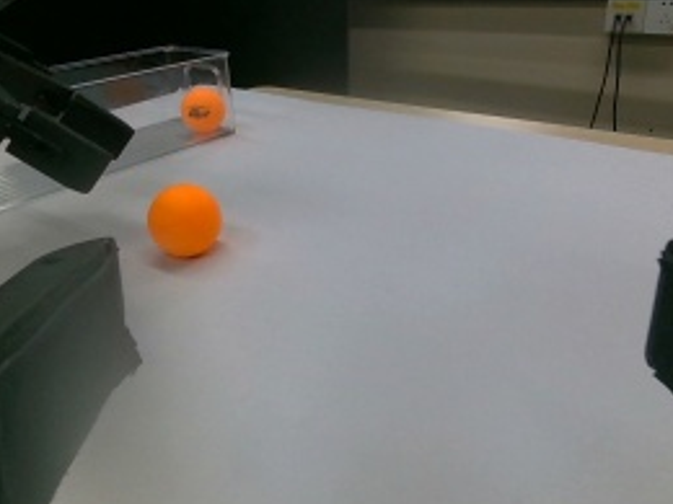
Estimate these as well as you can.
Input: To pick up the small orange ball near (x=203, y=102), how wide is it across?
Output: Approximately 3.9 centimeters
Input: What's the depth to the small orange ball near (x=203, y=102)?
Output: Approximately 47.7 centimeters
